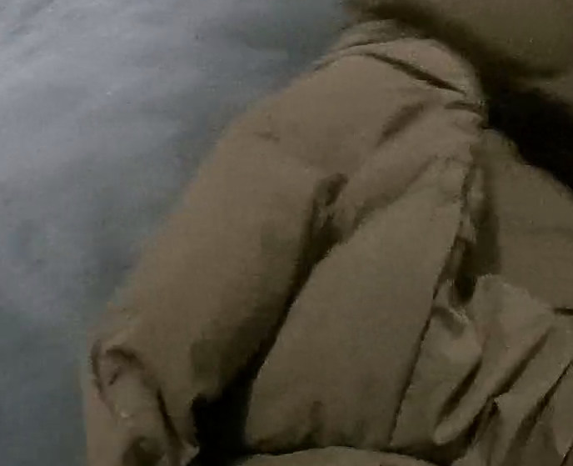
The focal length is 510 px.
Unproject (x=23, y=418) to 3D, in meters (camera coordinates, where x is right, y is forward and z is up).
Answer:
(-0.079, 0.134, -0.056)

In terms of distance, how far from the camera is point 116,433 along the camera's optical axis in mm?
82

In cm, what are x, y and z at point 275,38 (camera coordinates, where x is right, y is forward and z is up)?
(-0.1, 30.6, 12.0)

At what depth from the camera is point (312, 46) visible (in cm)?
31.0

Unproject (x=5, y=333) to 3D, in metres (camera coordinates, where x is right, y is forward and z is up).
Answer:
(-0.092, 0.149, -0.032)

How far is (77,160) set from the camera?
8.06 inches

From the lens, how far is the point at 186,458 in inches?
3.62

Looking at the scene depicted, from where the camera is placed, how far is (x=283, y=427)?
118 millimetres

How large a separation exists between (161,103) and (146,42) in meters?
0.065

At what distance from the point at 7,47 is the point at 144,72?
0.298ft

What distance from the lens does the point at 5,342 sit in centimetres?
14.7

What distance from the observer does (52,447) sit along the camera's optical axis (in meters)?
0.131

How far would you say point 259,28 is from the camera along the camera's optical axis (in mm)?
311

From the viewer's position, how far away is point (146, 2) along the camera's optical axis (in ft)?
1.034
